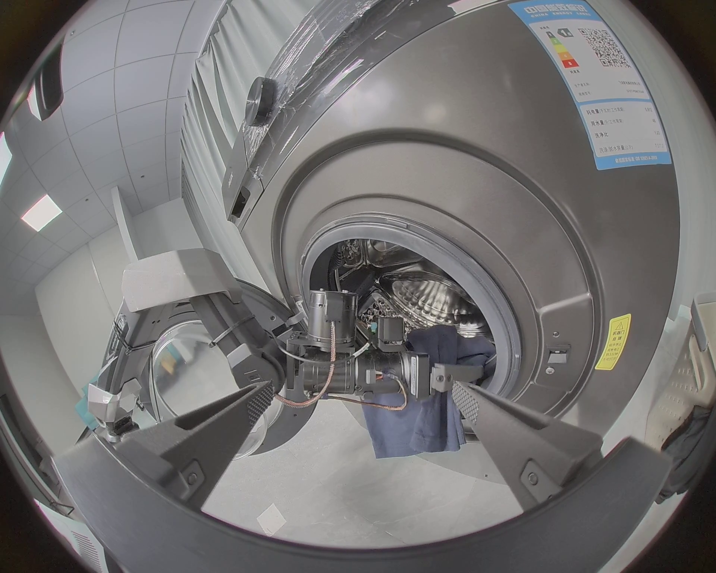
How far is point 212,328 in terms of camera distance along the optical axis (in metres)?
0.181

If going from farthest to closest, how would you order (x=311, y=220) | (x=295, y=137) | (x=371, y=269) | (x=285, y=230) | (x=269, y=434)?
(x=371, y=269), (x=269, y=434), (x=285, y=230), (x=311, y=220), (x=295, y=137)

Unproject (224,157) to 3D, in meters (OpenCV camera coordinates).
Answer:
(-0.978, -0.937, 1.073)

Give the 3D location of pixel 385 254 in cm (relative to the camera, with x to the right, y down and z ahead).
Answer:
(7.9, -9.1, 56.3)

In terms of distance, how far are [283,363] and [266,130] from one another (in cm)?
26.7

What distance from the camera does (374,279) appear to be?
0.630 m

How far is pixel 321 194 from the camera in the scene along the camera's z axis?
0.197m

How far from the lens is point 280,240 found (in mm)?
300

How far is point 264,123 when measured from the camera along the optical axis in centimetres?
16.3

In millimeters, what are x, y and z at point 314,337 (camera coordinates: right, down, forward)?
(-46, 55, 197)

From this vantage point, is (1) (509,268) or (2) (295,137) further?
(2) (295,137)

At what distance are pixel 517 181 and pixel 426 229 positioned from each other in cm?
7.2

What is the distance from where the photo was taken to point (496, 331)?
0.462 feet

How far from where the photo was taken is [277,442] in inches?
14.69

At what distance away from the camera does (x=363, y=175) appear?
6.07 inches

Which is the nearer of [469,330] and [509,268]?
[509,268]

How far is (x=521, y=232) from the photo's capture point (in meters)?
0.100

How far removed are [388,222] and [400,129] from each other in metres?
0.074

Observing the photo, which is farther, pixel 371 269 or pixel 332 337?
pixel 371 269

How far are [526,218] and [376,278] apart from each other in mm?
537

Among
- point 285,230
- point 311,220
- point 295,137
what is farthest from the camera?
point 285,230

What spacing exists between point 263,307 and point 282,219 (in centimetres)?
16.8

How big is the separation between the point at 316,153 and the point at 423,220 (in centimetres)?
11.9
